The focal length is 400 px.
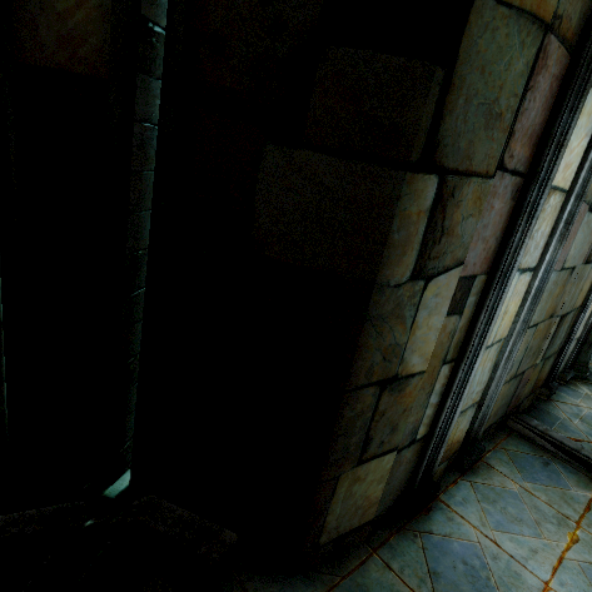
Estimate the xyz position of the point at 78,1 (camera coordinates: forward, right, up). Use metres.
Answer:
(1.93, -1.02, 1.39)

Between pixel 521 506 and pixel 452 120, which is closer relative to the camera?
pixel 452 120

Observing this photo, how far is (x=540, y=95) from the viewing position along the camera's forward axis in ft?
6.93

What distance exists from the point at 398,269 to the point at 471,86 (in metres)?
0.87

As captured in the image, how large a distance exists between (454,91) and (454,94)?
0.01m

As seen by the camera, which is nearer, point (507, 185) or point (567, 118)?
point (507, 185)

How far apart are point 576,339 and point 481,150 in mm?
5588

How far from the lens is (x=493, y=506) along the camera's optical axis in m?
3.58

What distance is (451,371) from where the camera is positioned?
9.29 feet

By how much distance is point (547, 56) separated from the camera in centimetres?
200

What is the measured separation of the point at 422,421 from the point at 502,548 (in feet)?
4.60

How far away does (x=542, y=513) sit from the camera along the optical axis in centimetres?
361

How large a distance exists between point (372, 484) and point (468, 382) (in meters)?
1.09

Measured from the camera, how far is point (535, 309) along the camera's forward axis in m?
3.57

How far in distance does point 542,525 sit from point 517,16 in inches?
153

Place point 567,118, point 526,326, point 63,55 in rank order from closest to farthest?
point 63,55 < point 567,118 < point 526,326

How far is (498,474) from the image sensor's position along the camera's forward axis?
4.00 metres

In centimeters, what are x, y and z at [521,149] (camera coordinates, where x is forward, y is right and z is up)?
(221, 126, 81)

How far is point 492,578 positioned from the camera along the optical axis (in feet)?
9.47

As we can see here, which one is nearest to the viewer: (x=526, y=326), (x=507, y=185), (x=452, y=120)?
(x=452, y=120)

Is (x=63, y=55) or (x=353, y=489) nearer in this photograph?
(x=63, y=55)

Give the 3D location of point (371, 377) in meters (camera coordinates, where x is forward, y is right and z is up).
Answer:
(2.22, 0.42, -0.45)

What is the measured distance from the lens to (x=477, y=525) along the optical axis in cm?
334
